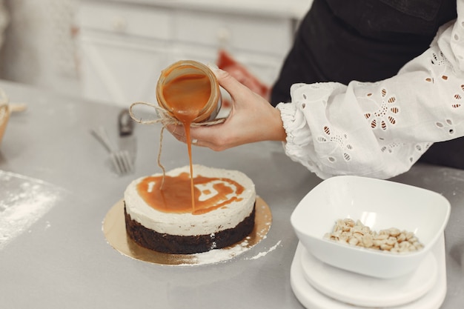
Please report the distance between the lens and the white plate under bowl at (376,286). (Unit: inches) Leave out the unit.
37.2
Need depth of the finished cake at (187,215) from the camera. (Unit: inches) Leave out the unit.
42.5
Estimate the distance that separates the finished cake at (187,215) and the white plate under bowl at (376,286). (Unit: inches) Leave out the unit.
10.4
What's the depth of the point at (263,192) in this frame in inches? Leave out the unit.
48.1
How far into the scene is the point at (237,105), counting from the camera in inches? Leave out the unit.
43.4
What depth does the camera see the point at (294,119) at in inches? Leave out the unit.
44.0
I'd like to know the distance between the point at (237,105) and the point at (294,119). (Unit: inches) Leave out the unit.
3.1
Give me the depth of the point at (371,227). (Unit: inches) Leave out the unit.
40.5
